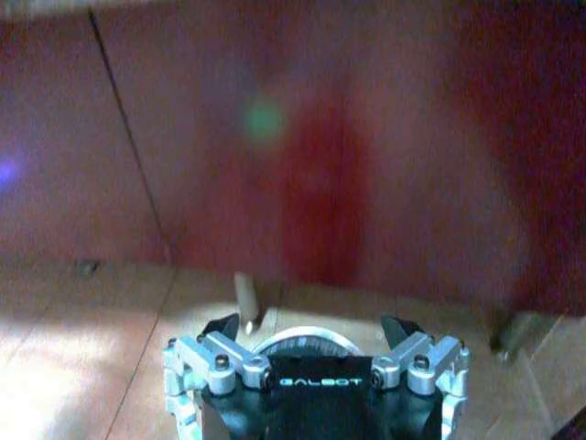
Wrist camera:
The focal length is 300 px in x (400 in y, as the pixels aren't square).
**Question:** how far apart the point at 122,75 and the point at 76,43
I need it in centimetres.
**Answer:** 5.9

**Question:** how far apart the point at 184,228 and the point at 529,132
I need it in centimetres.
**Answer:** 52.9

**Question:** how far apart the point at 150,385 and the point at 17,171
I need it in centimetres.
**Answer:** 41.1

